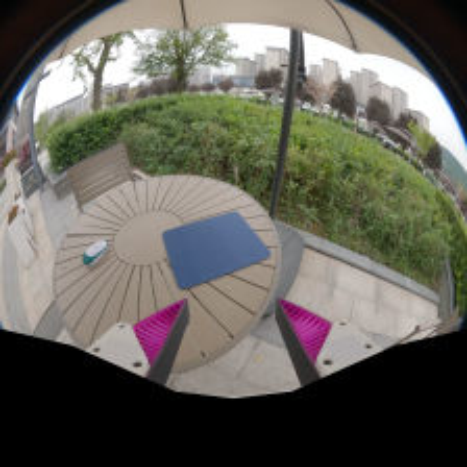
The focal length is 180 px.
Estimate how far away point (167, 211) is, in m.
0.592
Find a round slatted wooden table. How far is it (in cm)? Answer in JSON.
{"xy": [146, 292], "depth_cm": 37.7}
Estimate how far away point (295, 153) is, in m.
1.406
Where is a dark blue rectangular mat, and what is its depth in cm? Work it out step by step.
Position in the image: (215, 249)
Edge pixels: (170, 261), (255, 233)
Size in the image = sqrt((255 - 170)**2 + (261 - 233)**2) = 89 px
True size ~ 25.1 cm
Distance = focal length * true size / size in the image = 180 * 25.1 / 89 = 50.8 cm
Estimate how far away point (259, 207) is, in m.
0.638
